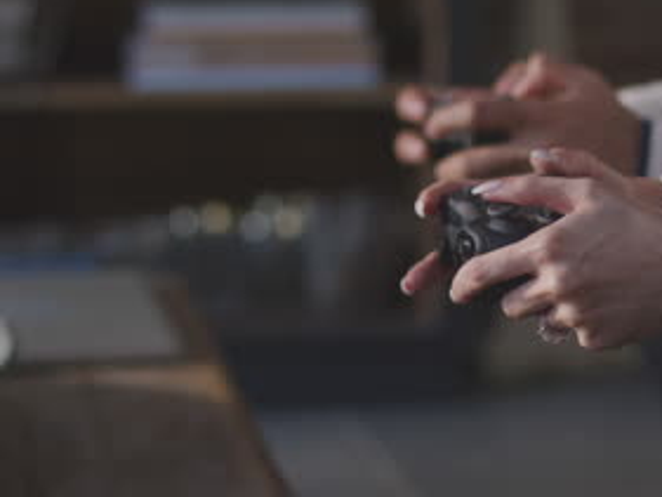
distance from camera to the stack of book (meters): 2.63
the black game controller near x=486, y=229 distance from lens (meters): 1.42
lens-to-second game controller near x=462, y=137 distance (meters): 1.70
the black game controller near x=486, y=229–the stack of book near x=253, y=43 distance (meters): 1.24
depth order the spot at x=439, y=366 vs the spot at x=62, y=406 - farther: spot at x=439, y=366
